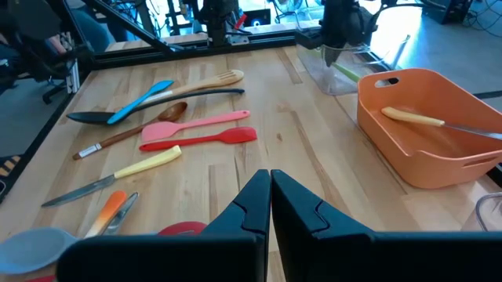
If the image were wrongly displayed as its mirror image, which way would one look from the red spatula at (239,134) to find the pink spatula at (159,130), right or left?

Right.

In the picture, is moving to the pink spatula at (159,130) from the centre a move away from or towards the right edge?

Away from.

